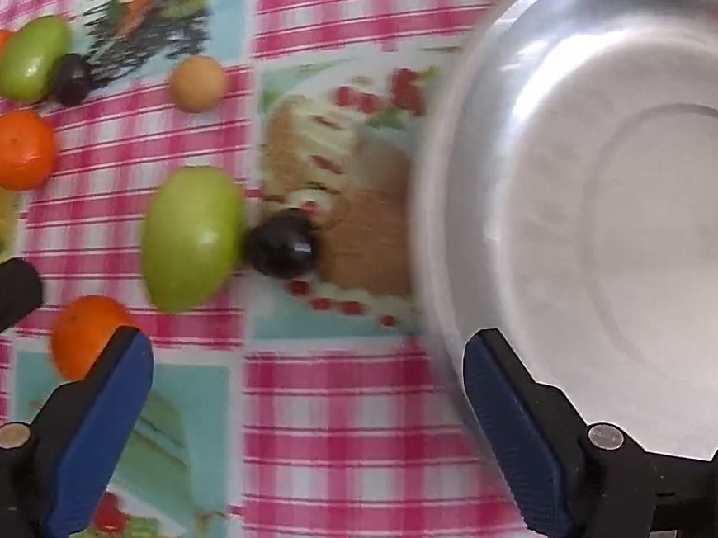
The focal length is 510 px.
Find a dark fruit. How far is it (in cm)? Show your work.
Position in the image: (282, 246)
Endpoints: (245, 244), (317, 244)
Size in the image = 317 - 245 = 72 px
True size ~ 2.5 cm
Depth = focal length * true size / size in the image = 510 * 2.5 / 72 = 17.7 cm
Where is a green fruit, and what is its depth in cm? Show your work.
Position in the image: (191, 249)
Endpoints: (192, 167), (192, 307)
Size in the image = 307 - 167 = 140 px
True size ~ 5.0 cm
Depth = focal length * true size / size in the image = 510 * 5.0 / 140 = 18.2 cm
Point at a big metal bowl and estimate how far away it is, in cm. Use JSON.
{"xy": [603, 200], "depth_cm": 16.6}
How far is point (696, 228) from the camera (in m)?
0.152
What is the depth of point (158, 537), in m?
0.164
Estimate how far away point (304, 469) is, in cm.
16.3
